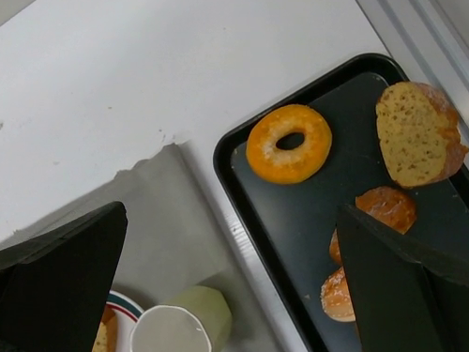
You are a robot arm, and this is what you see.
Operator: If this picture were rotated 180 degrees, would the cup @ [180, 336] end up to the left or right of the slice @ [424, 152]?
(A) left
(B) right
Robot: (B)
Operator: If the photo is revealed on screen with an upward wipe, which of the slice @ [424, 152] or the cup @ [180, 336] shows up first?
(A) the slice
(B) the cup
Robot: (B)
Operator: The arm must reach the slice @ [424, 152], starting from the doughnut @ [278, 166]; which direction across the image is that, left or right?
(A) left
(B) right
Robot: (B)
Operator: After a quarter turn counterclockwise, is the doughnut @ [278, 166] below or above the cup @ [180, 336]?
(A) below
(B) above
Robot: (B)
